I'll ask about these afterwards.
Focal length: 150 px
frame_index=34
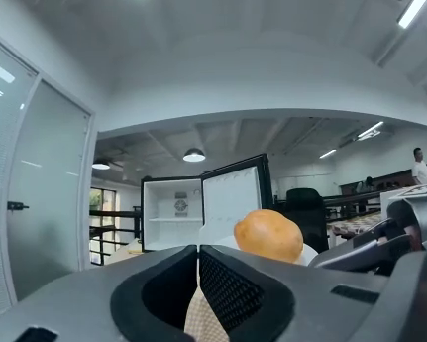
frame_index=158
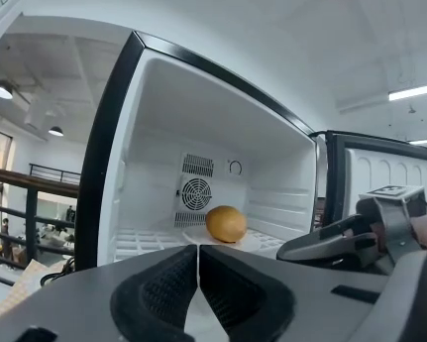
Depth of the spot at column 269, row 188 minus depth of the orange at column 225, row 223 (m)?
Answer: About 0.14 m
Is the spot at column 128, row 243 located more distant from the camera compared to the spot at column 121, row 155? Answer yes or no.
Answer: Yes
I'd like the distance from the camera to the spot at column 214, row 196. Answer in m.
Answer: About 0.41 m
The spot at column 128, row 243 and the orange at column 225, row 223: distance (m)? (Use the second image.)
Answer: About 0.17 m
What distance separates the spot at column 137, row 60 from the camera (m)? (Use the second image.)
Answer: About 0.12 m
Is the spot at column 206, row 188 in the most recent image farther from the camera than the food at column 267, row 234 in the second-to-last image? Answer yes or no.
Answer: Yes
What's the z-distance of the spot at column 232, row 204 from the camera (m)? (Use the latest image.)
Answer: About 0.44 m
